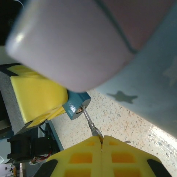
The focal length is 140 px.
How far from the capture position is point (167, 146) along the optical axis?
0.14 metres

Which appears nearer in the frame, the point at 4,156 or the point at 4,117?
the point at 4,117

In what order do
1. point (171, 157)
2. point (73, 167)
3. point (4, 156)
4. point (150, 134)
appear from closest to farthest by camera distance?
point (73, 167), point (171, 157), point (150, 134), point (4, 156)

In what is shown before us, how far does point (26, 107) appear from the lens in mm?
98

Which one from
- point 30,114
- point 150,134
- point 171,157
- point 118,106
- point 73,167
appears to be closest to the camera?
point 73,167

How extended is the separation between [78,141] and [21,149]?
24.2 centimetres

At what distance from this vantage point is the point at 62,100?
3.95 inches

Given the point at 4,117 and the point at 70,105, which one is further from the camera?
the point at 4,117

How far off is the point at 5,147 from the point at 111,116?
0.39 meters

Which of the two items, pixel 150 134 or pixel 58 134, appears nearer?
pixel 150 134

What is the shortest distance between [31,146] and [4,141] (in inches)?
3.28

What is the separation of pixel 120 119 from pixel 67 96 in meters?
0.13

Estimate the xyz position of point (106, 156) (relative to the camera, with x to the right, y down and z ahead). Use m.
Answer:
(0.008, 0.031, 0.065)

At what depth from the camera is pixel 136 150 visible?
0.223ft

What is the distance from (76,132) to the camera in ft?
1.16

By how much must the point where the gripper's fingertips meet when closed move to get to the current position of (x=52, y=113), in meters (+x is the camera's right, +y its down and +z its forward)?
(-0.036, -0.017, 0.020)

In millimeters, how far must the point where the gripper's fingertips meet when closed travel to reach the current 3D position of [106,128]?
150

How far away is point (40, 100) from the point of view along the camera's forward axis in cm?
9.9

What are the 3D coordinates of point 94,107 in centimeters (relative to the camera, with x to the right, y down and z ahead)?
(1.2, 3.6, 27.2)

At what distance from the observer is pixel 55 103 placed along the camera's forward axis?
100mm

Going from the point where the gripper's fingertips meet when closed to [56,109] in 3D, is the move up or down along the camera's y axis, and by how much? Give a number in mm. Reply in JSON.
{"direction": "up", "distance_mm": 20}

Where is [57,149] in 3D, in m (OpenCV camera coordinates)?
(-0.105, 0.206, 0.494)

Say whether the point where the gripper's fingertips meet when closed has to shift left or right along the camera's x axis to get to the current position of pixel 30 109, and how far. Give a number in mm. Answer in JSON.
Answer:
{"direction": "left", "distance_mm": 47}

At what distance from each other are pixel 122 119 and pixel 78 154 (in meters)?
0.14

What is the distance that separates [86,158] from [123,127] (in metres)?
0.14

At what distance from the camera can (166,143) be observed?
0.14 meters

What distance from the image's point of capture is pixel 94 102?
273mm
